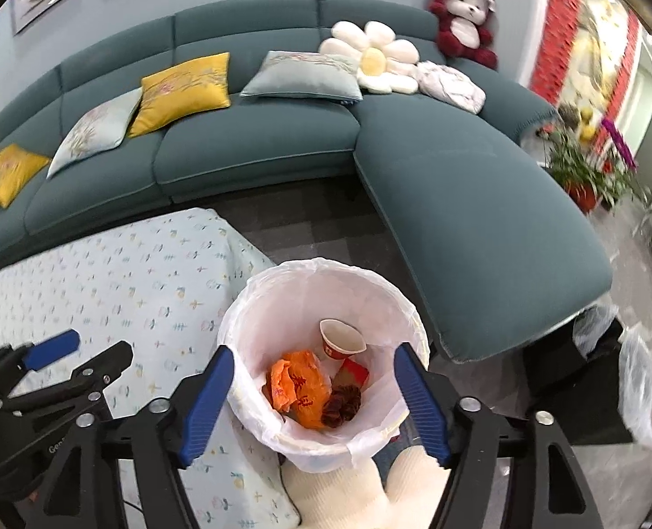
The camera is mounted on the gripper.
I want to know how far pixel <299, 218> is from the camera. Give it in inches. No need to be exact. Approximately 44 inches.
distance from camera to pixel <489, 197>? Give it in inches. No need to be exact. That's 24 inches.
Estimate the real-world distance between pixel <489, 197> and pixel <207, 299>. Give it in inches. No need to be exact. Roughly 26 inches in a straight line.
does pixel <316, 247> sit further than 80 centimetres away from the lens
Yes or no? yes
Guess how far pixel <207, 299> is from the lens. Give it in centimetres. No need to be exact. Pixel <207, 299> sits about 37 centimetres away.
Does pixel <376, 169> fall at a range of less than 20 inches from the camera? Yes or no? no
